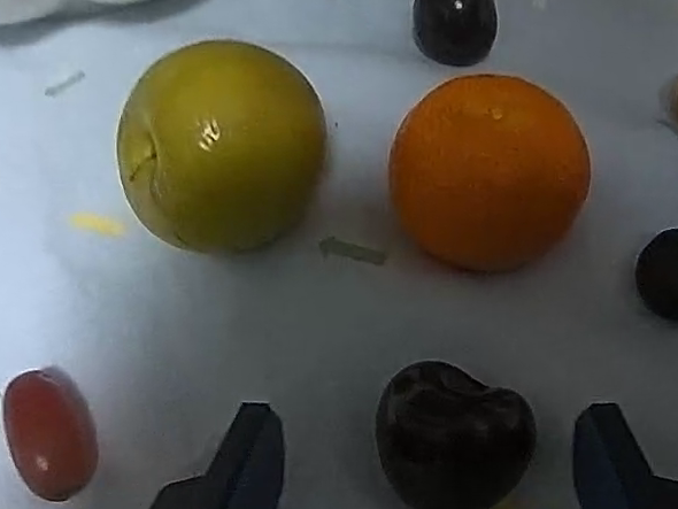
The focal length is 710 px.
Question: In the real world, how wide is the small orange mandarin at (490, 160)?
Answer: 0.044 m.

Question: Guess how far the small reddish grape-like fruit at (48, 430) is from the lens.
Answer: 0.126 m.

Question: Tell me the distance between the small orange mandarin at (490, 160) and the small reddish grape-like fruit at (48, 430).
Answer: 0.107 m.

